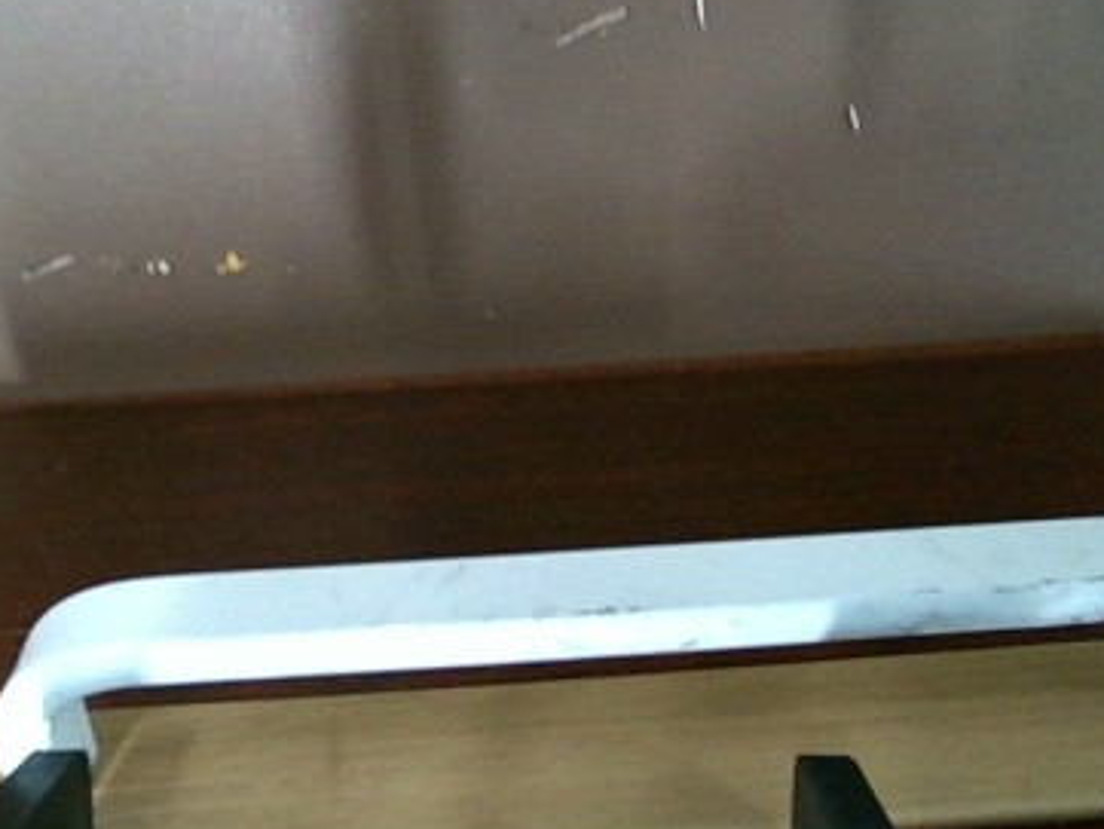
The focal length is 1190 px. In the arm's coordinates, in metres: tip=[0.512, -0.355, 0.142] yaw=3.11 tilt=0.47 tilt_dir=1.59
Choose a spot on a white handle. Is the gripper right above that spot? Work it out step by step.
White handle: pixel (1074, 570)
Spot straight below the gripper: (453, 265)
Error right in the picture ≈ 0.089 m
Error up in the picture ≈ 0.024 m, ignoring height (the point only appears below the landing spot because of the viewpoint)
Picture right, in the arm's axes = (cos(yaw), sin(yaw)) = (cos(3.11), sin(3.11)) = (-1.000, 0.032)
Picture up, in the arm's axes = (-sin(yaw), cos(yaw)) = (-0.032, -1.000)
Move = error right × picture right + error up × picture up = 0.089 × (-1.000, 0.032) + 0.024 × (-0.032, -1.000) = (-0.090, -0.021) m
Goal = tip + move = (0.512, -0.355) + (-0.090, -0.021) = (0.422, -0.376) m
Length of the move = √((-0.090)² + (-0.021)²) = 0.092 m
Lined up (within 0.02 m)? 0.092 ≥ 0.02, so no
